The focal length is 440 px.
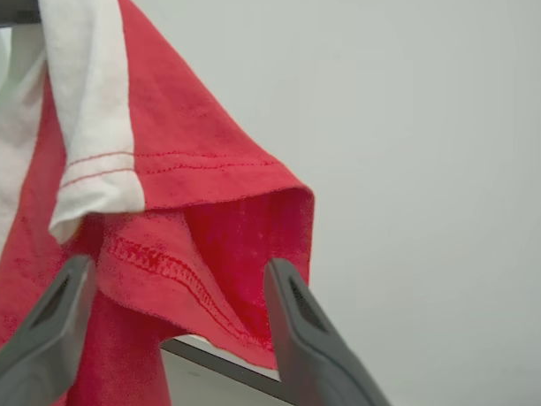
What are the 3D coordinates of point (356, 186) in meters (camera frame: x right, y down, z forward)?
(0.123, -0.024, 0.677)

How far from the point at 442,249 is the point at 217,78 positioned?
42.9 cm

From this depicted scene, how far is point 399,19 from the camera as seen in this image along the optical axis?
0.610 meters

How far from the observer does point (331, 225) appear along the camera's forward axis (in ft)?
2.311

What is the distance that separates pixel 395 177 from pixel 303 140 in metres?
0.144

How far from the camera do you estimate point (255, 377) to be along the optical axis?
31.28 inches

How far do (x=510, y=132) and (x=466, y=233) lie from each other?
0.138 meters

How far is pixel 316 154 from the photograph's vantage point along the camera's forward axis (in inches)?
27.09

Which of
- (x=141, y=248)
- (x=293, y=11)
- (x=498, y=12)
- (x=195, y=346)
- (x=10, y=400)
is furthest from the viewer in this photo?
(x=195, y=346)

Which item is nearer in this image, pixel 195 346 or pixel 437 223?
pixel 437 223

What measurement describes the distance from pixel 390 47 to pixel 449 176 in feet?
0.617

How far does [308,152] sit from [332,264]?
184 mm

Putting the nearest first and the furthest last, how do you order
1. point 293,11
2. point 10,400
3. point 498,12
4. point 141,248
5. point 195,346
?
point 10,400 < point 141,248 < point 498,12 < point 293,11 < point 195,346

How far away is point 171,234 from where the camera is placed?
0.423 ft

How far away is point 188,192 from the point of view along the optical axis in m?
0.131

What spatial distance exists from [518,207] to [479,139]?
0.100m

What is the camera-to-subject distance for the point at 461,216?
0.633m

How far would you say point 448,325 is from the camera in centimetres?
67.1

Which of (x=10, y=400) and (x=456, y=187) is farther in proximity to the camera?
(x=456, y=187)

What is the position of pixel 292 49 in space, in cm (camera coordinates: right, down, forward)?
(2.8, -22.5, 66.7)

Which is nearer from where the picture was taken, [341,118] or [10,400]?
[10,400]

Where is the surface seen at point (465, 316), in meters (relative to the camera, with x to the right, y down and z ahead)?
(0.275, 0.164, 0.661)

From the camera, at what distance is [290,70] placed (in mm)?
675
